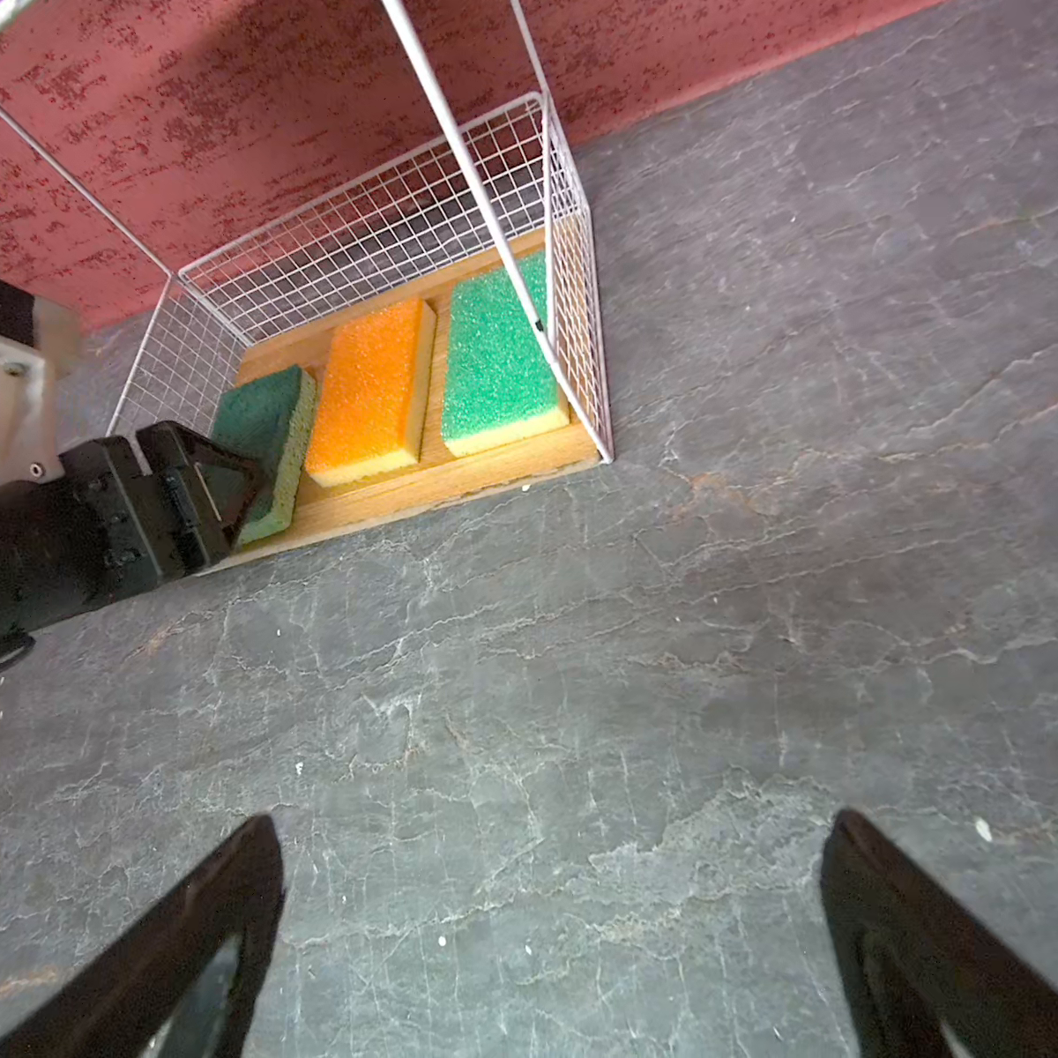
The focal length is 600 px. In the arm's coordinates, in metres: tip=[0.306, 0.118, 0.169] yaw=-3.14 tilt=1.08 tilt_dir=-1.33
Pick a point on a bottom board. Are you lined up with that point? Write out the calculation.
Bottom board: at (332, 512)
Going straight down, the gripper lands at: (710, 883)
Offset right in the image ~ -0.191 m
Offset up in the image ~ 0.182 m
Image right, in the arm's axes = (cos(yaw), sin(yaw)) = (cos(-3.14), sin(-3.14)) = (-1.000, -0.002)
Image up, in the arm's axes = (-sin(yaw), cos(yaw)) = (0.002, -1.000)
Move = offset right * image right + offset up * image up = -0.191 * (-1.000, -0.002) + 0.182 * (0.002, -1.000) = (0.191, -0.182) m
Goal = tip + move = (0.306, 0.118) + (0.191, -0.182) = (0.497, -0.064) m
Distance to move = sqrt(0.191**2 + (-0.182)**2) = 0.264 m
Lined up (within 0.02 m)? 0.264 >= 0.02, so no
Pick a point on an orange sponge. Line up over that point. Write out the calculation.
Orange sponge: at (368, 431)
Going straight down, the gripper lands at: (710, 883)
Offset right in the image ~ -0.157 m
Offset up in the image ~ 0.215 m
Image right, in the arm's axes = (cos(yaw), sin(yaw)) = (cos(-3.14), sin(-3.14)) = (-1.000, -0.002)
Image up, in the arm's axes = (-sin(yaw), cos(yaw)) = (0.002, -1.000)
Move = offset right * image right + offset up * image up = -0.157 * (-1.000, -0.002) + 0.215 * (0.002, -1.000) = (0.157, -0.215) m
Goal = tip + move = (0.306, 0.118) + (0.157, -0.215) = (0.463, -0.097) m
Distance to move = sqrt(0.157**2 + (-0.215)**2) = 0.266 m
Lined up before the move (within 0.02 m)? 0.266 >= 0.02, so no
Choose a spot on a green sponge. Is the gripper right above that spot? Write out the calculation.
Green sponge: at (502, 402)
Going straight down, the gripper lands at: (710, 883)
Offset right in the image ~ -0.071 m
Offset up in the image ~ 0.208 m
Image right, in the arm's axes = (cos(yaw), sin(yaw)) = (cos(-3.14), sin(-3.14)) = (-1.000, -0.002)
Image up, in the arm's axes = (-sin(yaw), cos(yaw)) = (0.002, -1.000)
Move = offset right * image right + offset up * image up = -0.071 * (-1.000, -0.002) + 0.208 * (0.002, -1.000) = (0.071, -0.208) m
Goal = tip + move = (0.306, 0.118) + (0.071, -0.208) = (0.377, -0.090) m
Distance to move = sqrt(0.071**2 + (-0.208)**2) = 0.220 m
Lined up (within 0.02 m)? 0.220 >= 0.02, so no
